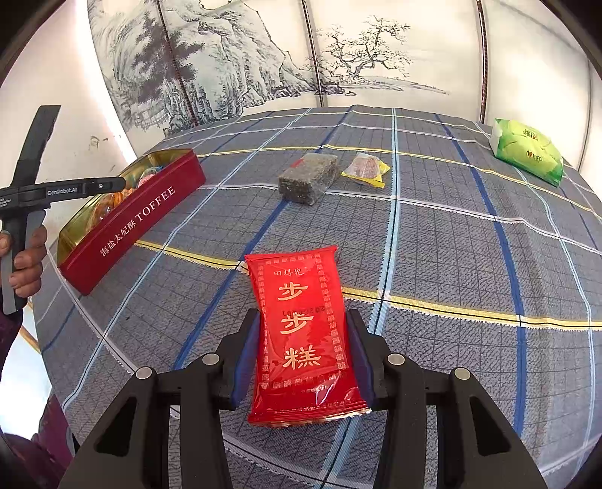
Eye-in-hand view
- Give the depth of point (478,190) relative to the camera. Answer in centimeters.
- ~19.8 centimeters
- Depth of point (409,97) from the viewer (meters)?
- ~0.497 meters
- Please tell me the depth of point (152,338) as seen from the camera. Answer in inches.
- ~5.5 inches
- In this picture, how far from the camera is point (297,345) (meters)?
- ~0.106 meters
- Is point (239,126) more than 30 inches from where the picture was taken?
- no
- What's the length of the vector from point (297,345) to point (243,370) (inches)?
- ~1.4 inches
